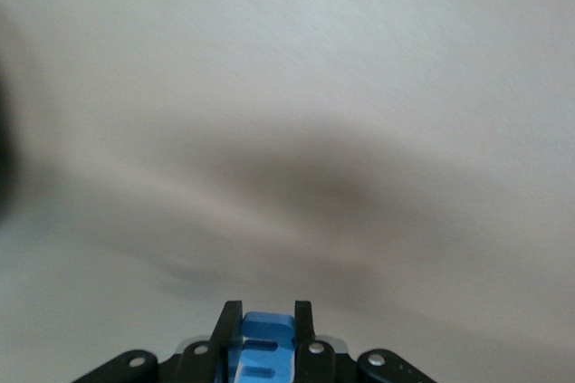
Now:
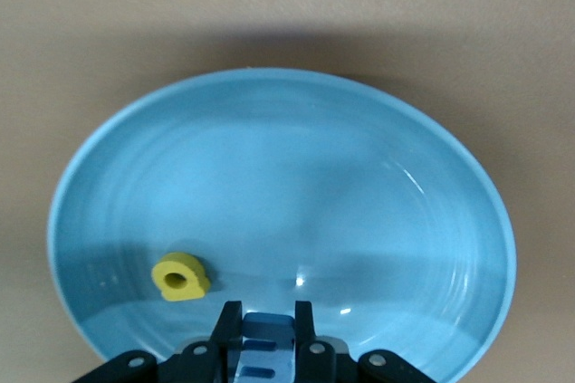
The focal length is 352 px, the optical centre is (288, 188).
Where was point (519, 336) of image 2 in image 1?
[56, 249]
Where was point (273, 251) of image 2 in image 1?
out of view
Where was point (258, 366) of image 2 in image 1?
moved
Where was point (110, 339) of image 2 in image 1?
out of view
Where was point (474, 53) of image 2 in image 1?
out of view
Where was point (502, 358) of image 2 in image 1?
[46, 270]
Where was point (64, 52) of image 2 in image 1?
out of view
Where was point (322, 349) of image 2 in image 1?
on the gripper
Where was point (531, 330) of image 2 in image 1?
[65, 245]
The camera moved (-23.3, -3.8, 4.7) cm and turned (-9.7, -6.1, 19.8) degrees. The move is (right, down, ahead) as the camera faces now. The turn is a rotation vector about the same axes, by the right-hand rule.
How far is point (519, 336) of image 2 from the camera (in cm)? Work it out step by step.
Match in image 1: (56, 249)
Lens distortion: small
Corrected for the turn = (56, 249) rotated by (9.7, 6.1, -19.8) degrees = (133, 250)
Parallax in x = 133 - 519 = -386 px
Pixels from centre = 133 - 288 = -155 px
Depth = (focal length * move right - pixels from centre * move ahead) / parallax = (352 * (-23.3) - (-155) * 4.7) / (-386) = (-8201.6 - (-728.5)) / (-386) = -7473.1 / (-386) = 19.4 cm
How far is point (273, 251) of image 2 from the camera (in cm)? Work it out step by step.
Match in image 1: out of view, so can't triangulate
Estimated depth ~ 16.9 cm
